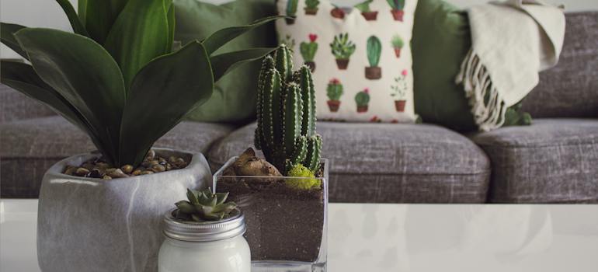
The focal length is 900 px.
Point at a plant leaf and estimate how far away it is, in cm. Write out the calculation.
Location: (80, 78)
Edges: (38, 28), (117, 163)
Span in pixels = sqrt((117 - 38)^2 + (163 - 28)^2) = 156 px
Real span ≈ 14.2 cm
Distance = focal length * real span / span in pixels = 900 * 14.2 / 156 = 81.9 cm
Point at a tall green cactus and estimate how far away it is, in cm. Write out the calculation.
Location: (287, 114)
Edges: (279, 46), (292, 165)
Span in pixels = sqrt((292 - 279)^2 + (165 - 46)^2) = 120 px
Real span ≈ 12.8 cm
Distance = focal length * real span / span in pixels = 900 * 12.8 / 120 = 96.0 cm
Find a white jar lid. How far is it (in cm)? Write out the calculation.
Location: (204, 228)
Edges: (164, 229), (245, 226)
Span in pixels = sqrt((245 - 164)^2 + (229 - 226)^2) = 81 px
Real span ≈ 7.2 cm
Distance = focal length * real span / span in pixels = 900 * 7.2 / 81 = 80.0 cm
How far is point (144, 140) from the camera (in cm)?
87.0
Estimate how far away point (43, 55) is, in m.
0.790
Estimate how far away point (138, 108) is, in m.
0.839
